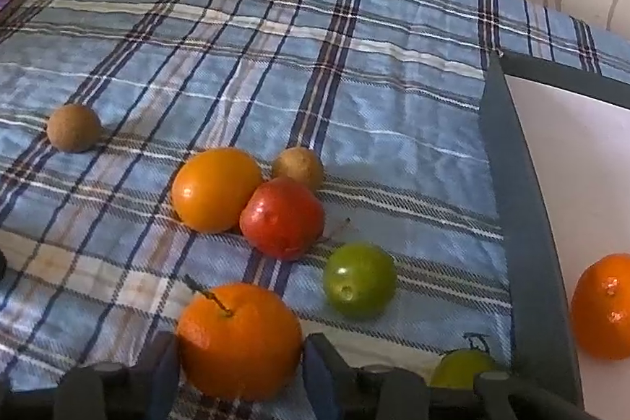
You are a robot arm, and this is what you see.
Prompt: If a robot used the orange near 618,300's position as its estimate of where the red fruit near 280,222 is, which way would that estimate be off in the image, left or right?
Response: Right.

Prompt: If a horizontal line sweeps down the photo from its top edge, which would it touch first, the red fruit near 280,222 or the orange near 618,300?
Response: The red fruit.

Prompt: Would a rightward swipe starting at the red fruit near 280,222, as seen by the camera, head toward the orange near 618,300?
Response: Yes.

